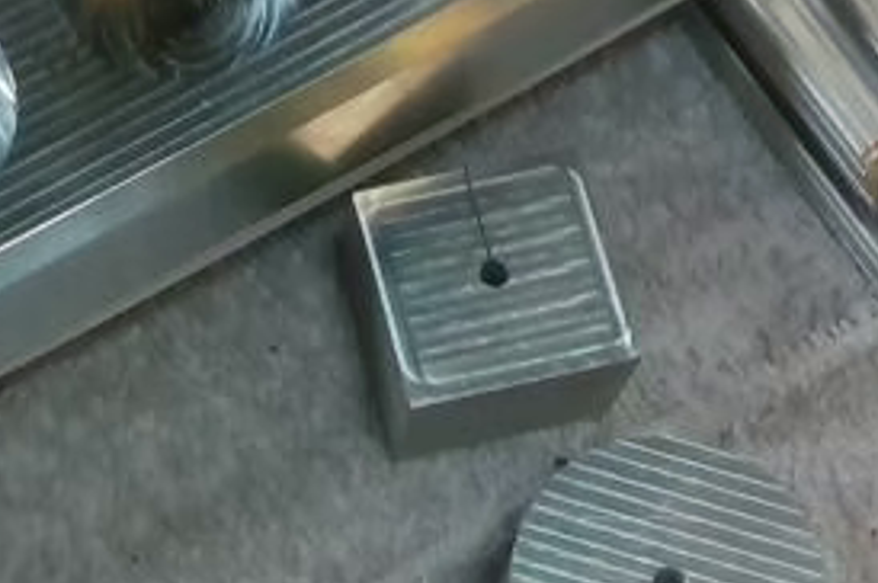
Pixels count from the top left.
Operator: Scanning the photo from top to bottom, which of the grey square block at column 485, row 296 or the round grey disc would you reach last?
Robot: the round grey disc
Operator: Counting items across the picture from one side, which side, left or right, should you count from for the grey square block at column 485, row 296 to be counted before the round grey disc?
Robot: left
Operator: From the camera's view, to catch the round grey disc before it topples sideways into the grey square block at column 485, row 296, put the support on its right or left side?
Robot: left
Operator: Pulling a blind down over this picture from the top, which disappears first: the round grey disc or the grey square block at column 485, row 296?
Robot: the grey square block
